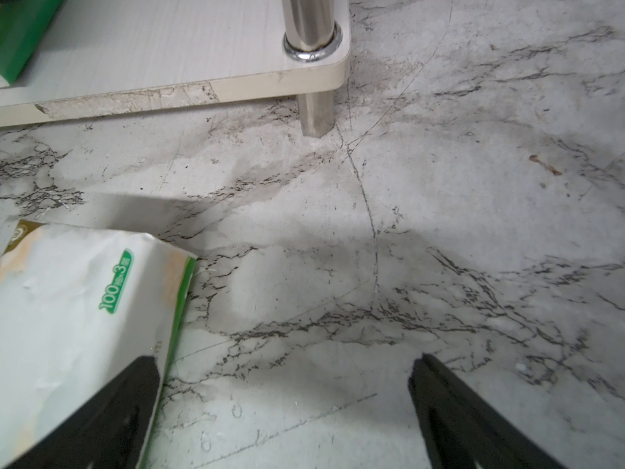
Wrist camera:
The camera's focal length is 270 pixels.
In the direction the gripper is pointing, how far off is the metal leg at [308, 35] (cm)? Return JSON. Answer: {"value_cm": 9.4}
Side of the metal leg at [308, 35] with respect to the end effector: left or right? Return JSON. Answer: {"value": "right"}
